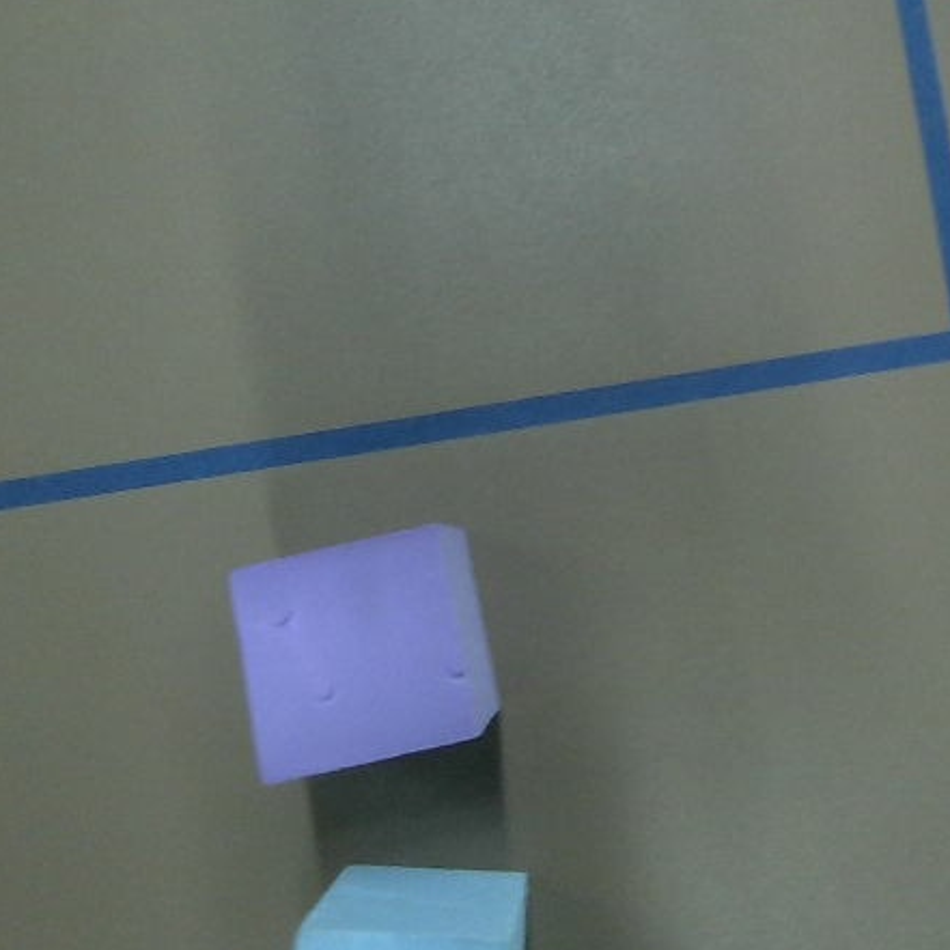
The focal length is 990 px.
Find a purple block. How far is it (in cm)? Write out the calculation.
Location: (362, 634)
Edges: (337, 547), (385, 757)
Span in the image = √((385 − 337)² + (757 − 547)²) = 215 px
True span ≈ 6.0 cm
Distance from the camera = focal length × true span ÷ span in the image = 990 × 6.0 ÷ 215 = 27.6 cm
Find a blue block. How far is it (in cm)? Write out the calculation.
Location: (354, 935)
Edges: (306, 917), (524, 917)
Span in the image = 524 − 306 = 218 px
True span ≈ 6.3 cm
Distance from the camera = focal length × true span ÷ span in the image = 990 × 6.3 ÷ 218 = 28.6 cm
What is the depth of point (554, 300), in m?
0.354
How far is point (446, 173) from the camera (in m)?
0.360
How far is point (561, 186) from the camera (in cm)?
35.8
